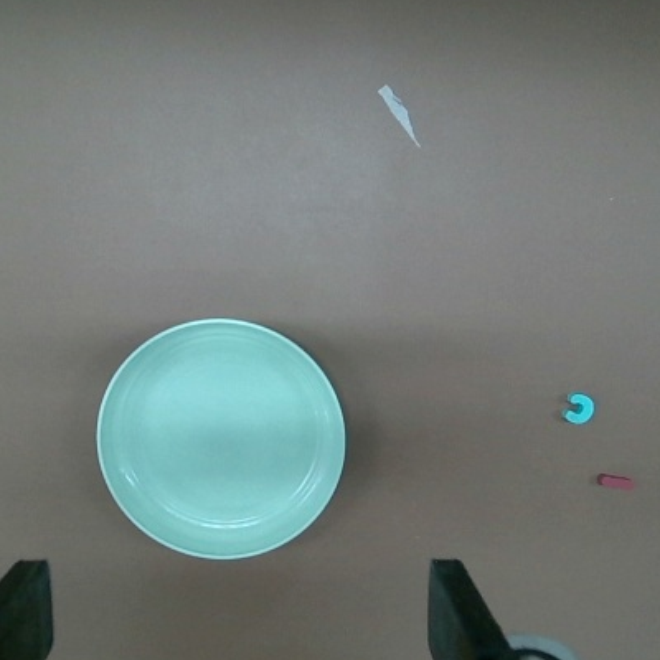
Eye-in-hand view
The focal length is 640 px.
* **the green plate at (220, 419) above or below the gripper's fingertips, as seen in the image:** Above.
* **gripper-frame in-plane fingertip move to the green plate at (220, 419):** Left: 1.6 in / down: 1.6 in.
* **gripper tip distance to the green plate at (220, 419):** 14.3 in.
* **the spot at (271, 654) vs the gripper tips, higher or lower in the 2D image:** Lower.
